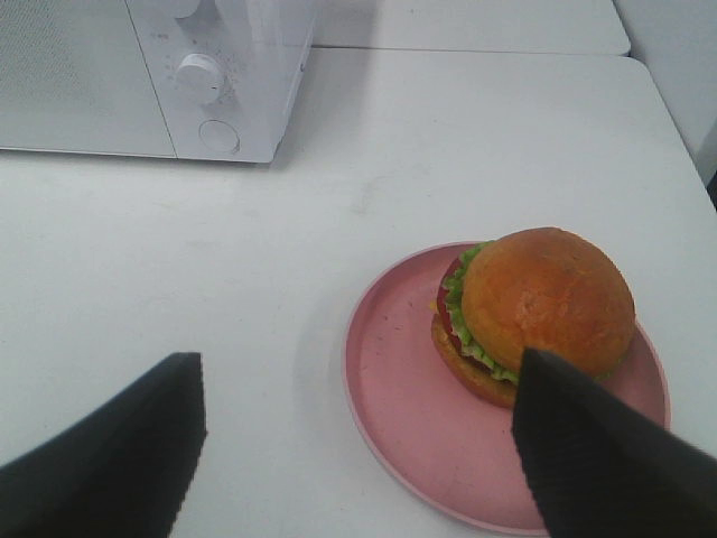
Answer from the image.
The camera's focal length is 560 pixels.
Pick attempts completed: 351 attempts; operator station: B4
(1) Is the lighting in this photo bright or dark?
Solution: The scene is brightly and evenly lit.
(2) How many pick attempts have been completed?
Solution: 351 attempts
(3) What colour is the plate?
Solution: Pink
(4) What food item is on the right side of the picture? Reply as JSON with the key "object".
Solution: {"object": "burger"}
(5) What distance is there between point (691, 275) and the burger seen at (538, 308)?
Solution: 8.5 inches
